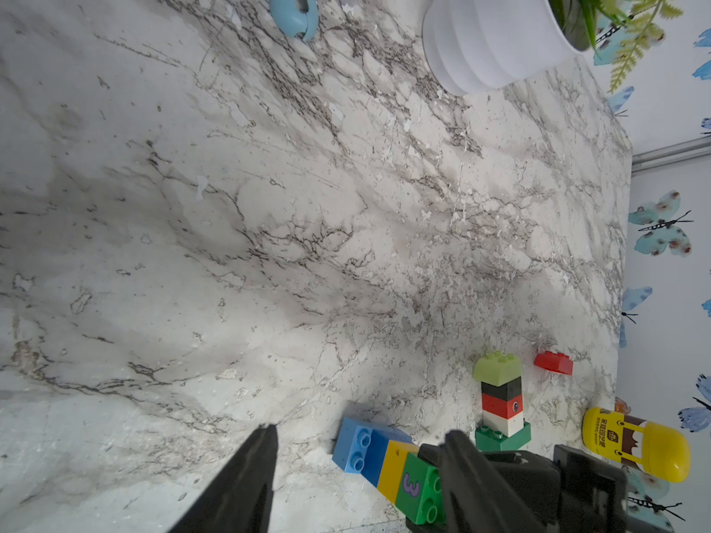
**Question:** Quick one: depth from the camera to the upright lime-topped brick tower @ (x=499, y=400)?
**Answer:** 336 millimetres

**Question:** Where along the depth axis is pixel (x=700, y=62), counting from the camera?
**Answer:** 534 millimetres

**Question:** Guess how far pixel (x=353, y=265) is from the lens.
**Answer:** 258 millimetres

